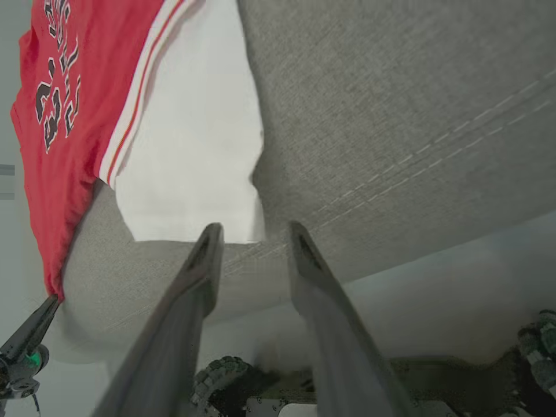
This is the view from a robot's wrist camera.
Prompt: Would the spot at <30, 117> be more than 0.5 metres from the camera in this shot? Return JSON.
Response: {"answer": false}

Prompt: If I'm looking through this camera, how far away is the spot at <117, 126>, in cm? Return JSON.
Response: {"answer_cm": 17.5}

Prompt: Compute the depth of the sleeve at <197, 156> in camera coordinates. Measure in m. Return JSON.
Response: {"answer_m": 0.149}

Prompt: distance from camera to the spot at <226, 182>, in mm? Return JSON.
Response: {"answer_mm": 145}

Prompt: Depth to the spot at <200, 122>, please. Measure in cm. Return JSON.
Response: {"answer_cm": 14.2}

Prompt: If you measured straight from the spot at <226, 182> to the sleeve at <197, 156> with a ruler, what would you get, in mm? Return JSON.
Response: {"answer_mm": 23}

